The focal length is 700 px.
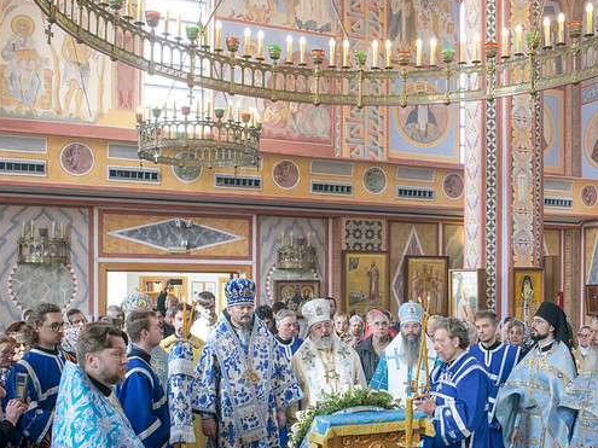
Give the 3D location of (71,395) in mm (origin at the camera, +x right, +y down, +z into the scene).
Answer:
(-964, 735, 3061)

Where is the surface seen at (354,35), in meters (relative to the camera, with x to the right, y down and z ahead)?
(1.23, -4.13, 15.47)

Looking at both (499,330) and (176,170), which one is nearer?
(499,330)

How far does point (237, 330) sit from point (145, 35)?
2162 millimetres

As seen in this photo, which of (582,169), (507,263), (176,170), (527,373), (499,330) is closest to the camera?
(527,373)

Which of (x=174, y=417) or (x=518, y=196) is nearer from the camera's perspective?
(x=174, y=417)

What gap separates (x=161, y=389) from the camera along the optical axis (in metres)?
4.29

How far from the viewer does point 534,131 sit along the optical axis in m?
9.64

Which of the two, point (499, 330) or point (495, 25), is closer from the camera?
point (499, 330)

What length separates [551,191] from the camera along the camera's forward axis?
1568cm

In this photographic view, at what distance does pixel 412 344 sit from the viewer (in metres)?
5.50

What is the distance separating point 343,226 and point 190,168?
142 inches

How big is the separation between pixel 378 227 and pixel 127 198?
521 centimetres

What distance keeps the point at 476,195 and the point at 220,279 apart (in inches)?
251

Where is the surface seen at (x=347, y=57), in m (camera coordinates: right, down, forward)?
(0.38, -1.30, 5.50)

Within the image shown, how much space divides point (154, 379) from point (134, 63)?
84.6 inches

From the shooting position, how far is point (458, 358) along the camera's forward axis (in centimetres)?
410

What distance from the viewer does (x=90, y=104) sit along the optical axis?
13958 millimetres

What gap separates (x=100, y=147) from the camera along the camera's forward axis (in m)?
12.1

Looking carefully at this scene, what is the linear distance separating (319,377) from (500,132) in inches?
201

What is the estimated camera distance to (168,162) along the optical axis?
1013 centimetres

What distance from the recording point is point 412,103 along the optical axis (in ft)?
17.6

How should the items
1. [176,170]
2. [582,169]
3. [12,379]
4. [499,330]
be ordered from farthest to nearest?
[582,169], [176,170], [499,330], [12,379]
